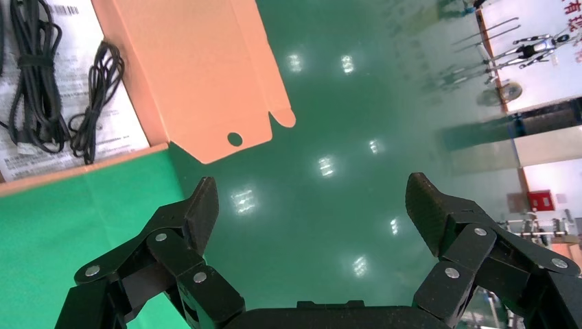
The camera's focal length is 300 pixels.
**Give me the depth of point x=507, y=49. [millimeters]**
2554 millimeters or so.

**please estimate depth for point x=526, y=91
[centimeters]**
Around 257.7 centimeters.

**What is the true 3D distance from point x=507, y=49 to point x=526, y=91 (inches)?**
Around 15.7 inches, point to point.

